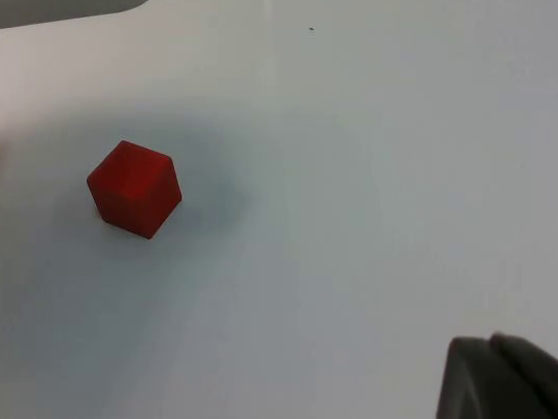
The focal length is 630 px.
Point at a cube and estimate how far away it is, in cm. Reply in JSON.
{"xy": [133, 188], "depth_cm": 47.2}
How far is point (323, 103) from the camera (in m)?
0.595
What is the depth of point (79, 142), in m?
0.593
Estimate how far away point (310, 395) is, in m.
0.403
